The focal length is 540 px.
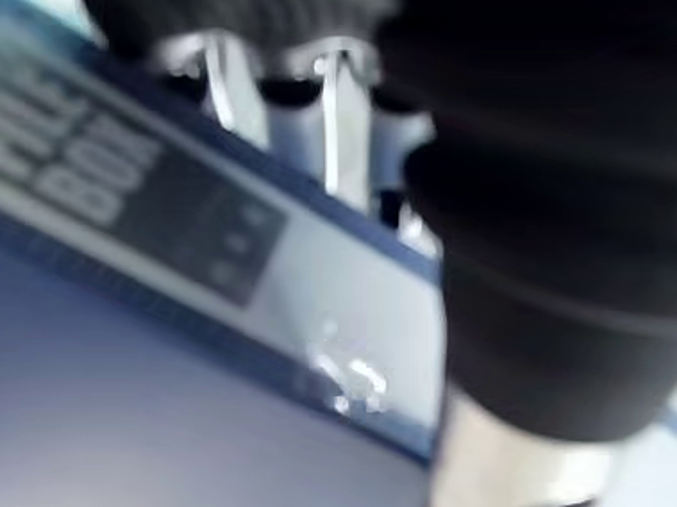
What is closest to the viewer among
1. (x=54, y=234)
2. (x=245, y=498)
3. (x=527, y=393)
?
(x=527, y=393)

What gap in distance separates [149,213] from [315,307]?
0.030 metres

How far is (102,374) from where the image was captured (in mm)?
90

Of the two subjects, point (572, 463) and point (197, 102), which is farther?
point (197, 102)

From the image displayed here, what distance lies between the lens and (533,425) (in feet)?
0.202

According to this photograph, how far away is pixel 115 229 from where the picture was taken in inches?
3.34

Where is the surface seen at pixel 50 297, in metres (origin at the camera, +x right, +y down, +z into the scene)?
(-0.041, 0.006, 0.081)

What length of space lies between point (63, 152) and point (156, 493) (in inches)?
2.50

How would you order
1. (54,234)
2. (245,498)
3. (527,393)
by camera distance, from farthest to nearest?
(245,498), (54,234), (527,393)

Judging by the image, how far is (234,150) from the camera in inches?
3.83

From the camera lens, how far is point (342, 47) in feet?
0.264

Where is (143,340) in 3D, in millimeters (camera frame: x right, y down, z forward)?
(-29, 13, 84)

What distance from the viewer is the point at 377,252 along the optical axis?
99mm

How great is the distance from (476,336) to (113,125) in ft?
0.218

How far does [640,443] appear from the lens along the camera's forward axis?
0.113 metres

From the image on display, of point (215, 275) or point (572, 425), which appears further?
point (215, 275)

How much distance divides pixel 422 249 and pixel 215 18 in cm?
5.3

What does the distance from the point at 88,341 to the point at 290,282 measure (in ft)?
0.105

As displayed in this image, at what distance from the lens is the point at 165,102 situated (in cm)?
9.7

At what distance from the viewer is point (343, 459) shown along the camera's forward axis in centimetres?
9.2

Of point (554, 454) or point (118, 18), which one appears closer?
point (554, 454)

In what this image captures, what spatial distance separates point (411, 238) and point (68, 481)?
83 mm

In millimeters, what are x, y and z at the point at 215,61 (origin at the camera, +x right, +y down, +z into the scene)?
(-22, -34, 104)
